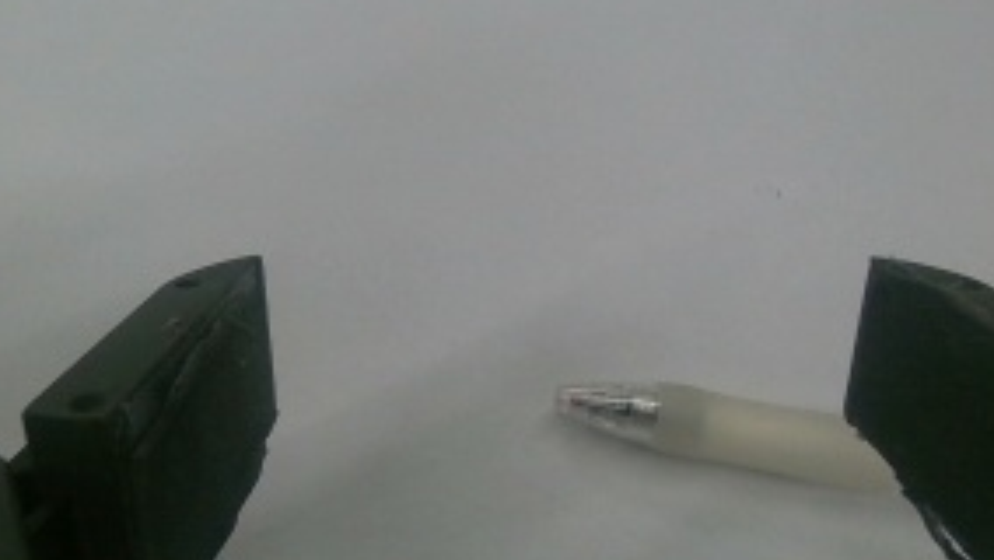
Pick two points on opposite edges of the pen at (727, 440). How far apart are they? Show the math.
Real size ≈ 1.1 cm
Opposite edges: (723, 463), (735, 398)
Size in the image = √((735 − 723)² + (463 − 398)²) = 66 px
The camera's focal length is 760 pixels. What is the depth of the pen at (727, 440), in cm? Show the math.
Distance from the camera = focal length × real size / size in the image = 760 × 1.1 / 66 = 12.7 cm
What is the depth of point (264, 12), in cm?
16.7
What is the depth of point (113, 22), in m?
0.16
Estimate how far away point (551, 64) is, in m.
0.17
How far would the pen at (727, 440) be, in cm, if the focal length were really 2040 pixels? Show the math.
Distance from the camera = focal length × real size / size in the image = 2040 × 1.1 / 66 = 34.0 cm
